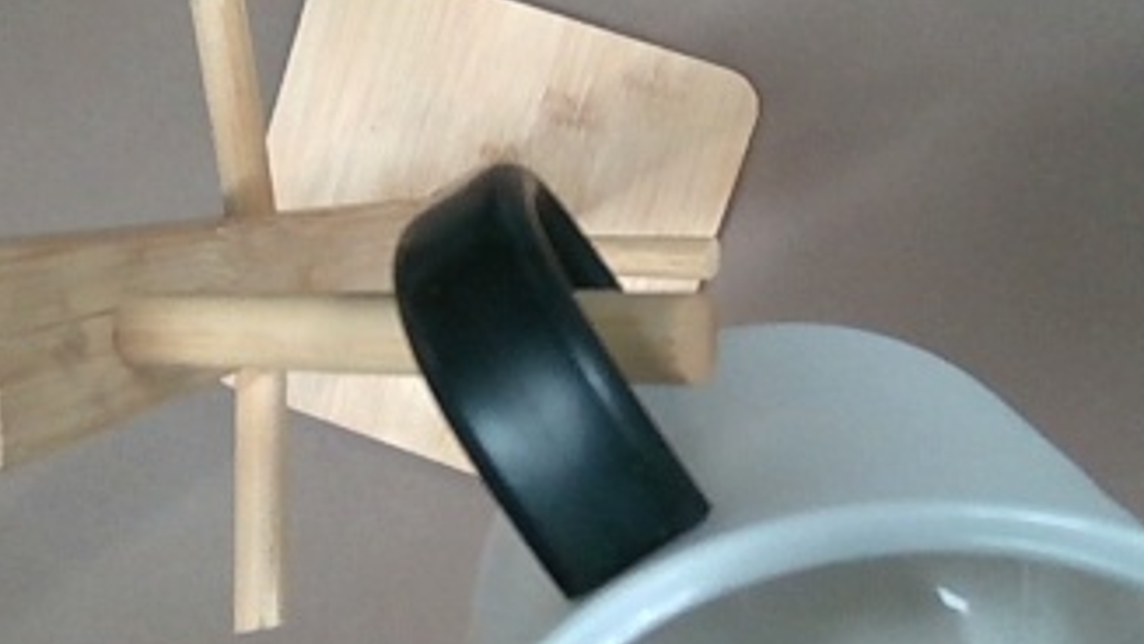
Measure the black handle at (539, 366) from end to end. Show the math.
Physical span ≈ 3.9 cm
Edge pixels: (438, 202), (652, 551)
Span in pixels = √((652 − 438)² + (551 − 202)²) = 409 px
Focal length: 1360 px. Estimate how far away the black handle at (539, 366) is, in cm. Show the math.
Depth = focal length × physical span ÷ span in pixels = 1360 × 3.9 ÷ 409 = 13.0 cm
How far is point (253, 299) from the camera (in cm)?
17.5
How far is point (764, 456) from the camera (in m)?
0.134
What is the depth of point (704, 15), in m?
0.462
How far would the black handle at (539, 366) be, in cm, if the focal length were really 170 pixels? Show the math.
Depth = focal length × physical span ÷ span in pixels = 170 × 3.9 ÷ 409 = 1.6 cm
